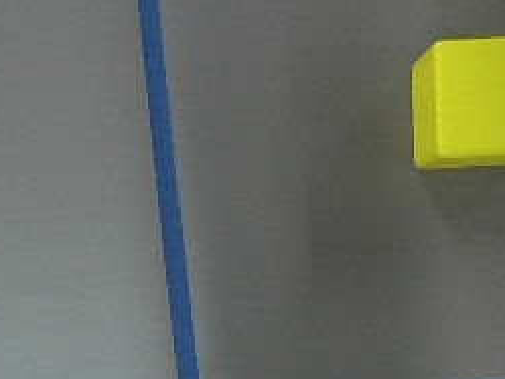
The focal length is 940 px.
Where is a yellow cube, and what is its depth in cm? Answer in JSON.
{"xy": [479, 92], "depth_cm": 39.3}
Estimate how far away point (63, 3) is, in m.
0.445
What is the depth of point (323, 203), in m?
0.447
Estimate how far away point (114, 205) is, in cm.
45.1
